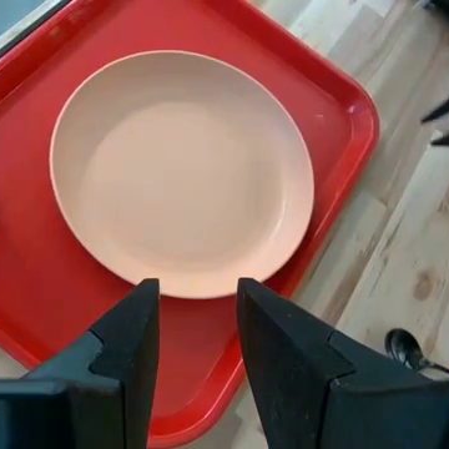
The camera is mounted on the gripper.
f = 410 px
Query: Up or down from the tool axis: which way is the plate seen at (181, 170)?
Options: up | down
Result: down
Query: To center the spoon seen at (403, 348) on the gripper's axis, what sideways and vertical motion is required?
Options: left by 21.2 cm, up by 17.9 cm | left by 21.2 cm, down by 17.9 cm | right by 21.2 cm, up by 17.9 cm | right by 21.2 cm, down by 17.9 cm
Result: right by 21.2 cm, down by 17.9 cm
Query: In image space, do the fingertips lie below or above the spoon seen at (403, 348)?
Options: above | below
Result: above
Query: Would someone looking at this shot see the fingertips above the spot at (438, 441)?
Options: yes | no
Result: yes
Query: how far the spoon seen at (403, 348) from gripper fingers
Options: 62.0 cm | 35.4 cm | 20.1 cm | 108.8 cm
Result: 35.4 cm
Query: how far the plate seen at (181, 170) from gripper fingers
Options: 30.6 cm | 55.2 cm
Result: 30.6 cm
